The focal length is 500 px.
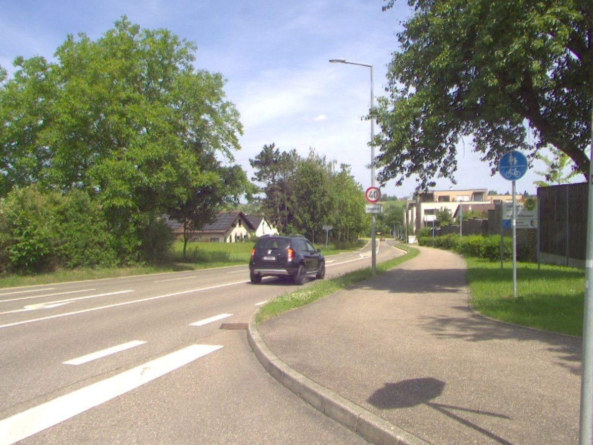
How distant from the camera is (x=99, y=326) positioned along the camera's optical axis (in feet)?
27.8

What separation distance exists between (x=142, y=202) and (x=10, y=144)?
665cm

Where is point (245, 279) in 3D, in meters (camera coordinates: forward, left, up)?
(19.01, 1.98, -2.10)

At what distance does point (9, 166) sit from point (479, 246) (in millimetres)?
25035

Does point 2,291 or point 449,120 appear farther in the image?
point 2,291

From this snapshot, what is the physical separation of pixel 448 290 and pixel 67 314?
8837mm

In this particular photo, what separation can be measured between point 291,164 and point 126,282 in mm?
56838

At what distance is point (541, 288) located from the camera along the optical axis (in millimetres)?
11131

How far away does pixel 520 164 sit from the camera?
33.8 ft

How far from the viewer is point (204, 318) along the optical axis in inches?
374

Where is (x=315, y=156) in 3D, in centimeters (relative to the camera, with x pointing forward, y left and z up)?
(7274, -280, 930)

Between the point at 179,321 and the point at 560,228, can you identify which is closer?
the point at 179,321

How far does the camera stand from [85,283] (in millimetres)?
16654

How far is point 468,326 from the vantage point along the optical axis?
7135 mm

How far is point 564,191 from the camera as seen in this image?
2202cm

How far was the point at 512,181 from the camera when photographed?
10410mm

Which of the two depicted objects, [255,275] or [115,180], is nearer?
[255,275]

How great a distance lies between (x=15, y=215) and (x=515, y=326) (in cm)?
1642

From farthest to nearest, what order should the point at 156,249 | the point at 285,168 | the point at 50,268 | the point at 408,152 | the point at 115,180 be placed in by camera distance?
the point at 285,168, the point at 156,249, the point at 115,180, the point at 50,268, the point at 408,152

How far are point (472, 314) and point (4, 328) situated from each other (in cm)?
784

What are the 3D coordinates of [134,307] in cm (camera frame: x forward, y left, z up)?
(1090, 359, -180)

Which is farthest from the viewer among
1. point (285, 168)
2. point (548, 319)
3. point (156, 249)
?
point (285, 168)

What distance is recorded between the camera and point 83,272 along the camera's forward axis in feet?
62.3
